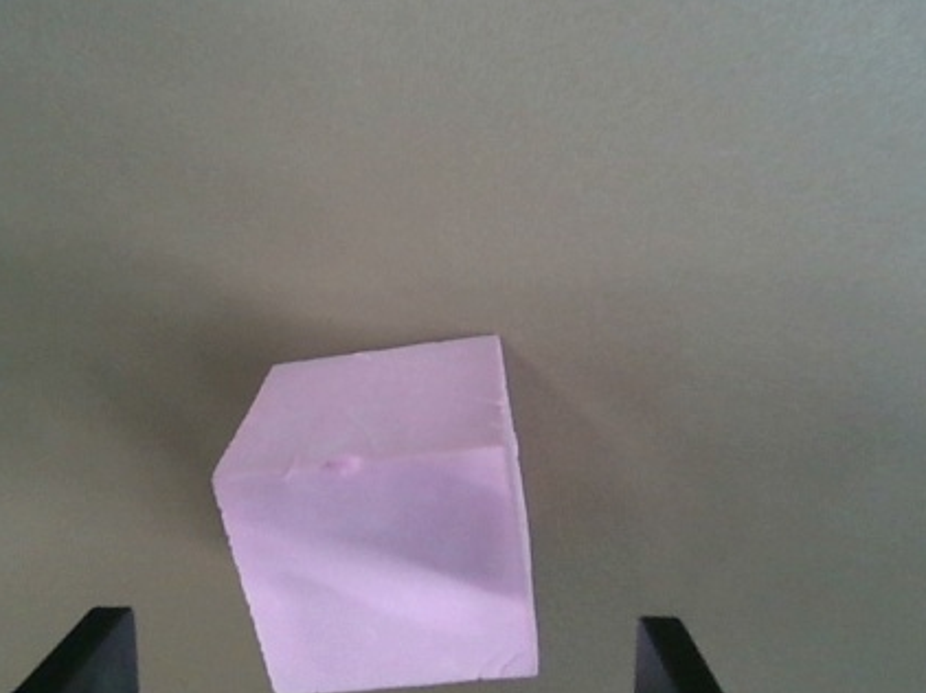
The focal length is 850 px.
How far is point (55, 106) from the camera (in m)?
0.206
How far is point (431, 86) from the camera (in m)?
0.200
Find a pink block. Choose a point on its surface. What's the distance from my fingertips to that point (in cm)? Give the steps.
Where the fingertips would meet: pixel (388, 657), depth ≈ 16.4 cm
Pink block: pixel (380, 514), depth ≈ 16.9 cm
Forward = object depth - fingertip depth = 16.9 - 16.4 = 0.5 cm
Right of the fingertips ≈ -0.2 cm
Down from the fingertips ≈ -2.7 cm
Straight-line distance = √(forward² + right² + down²) = √(0.5² + (-0.2)² + (-2.7)²) = 2.8 cm
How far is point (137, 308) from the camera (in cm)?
22.5
